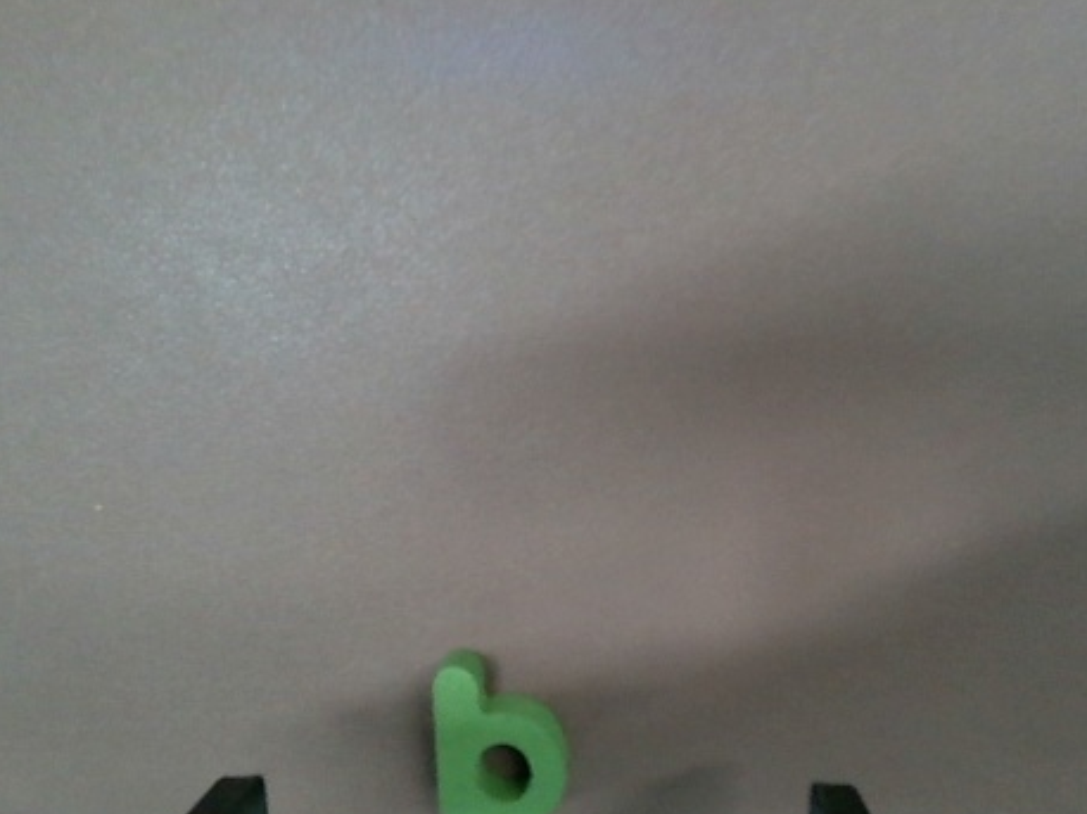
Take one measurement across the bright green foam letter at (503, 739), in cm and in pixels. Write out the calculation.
Physical span ≈ 2.4 cm
Opposite edges: (435, 739), (563, 739)
Span in the image = 563 − 435 = 128 px
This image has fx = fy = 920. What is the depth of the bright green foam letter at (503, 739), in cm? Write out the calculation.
Depth = focal length × physical span ÷ span in the image = 920 × 2.4 ÷ 128 = 17.2 cm
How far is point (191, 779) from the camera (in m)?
0.183
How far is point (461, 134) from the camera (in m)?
0.156
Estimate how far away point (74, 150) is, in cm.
16.0
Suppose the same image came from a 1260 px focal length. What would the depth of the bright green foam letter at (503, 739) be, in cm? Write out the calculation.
Depth = focal length × physical span ÷ span in the image = 1260 × 2.4 ÷ 128 = 23.6 cm
